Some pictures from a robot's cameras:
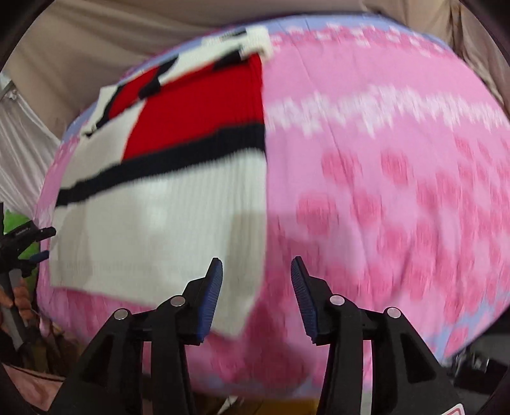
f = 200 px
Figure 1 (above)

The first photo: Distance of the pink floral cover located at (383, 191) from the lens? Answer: 0.16 metres
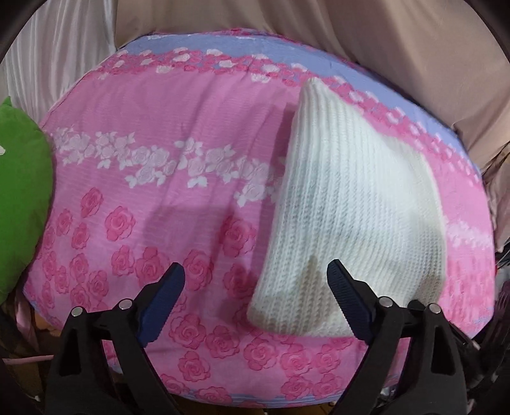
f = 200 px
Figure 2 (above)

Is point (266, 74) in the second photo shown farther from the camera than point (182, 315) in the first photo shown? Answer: Yes
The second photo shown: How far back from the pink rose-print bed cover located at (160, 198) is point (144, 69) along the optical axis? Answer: 0.10 metres
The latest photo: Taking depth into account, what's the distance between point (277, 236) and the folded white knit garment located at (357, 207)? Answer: 0.07 metres
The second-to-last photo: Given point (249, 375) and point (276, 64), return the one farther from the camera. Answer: Point (276, 64)
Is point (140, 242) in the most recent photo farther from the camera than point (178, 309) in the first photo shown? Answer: Yes
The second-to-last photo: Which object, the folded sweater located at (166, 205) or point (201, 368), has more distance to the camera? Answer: The folded sweater located at (166, 205)
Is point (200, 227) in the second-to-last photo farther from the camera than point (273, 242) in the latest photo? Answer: Yes
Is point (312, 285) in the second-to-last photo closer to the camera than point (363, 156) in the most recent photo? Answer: Yes
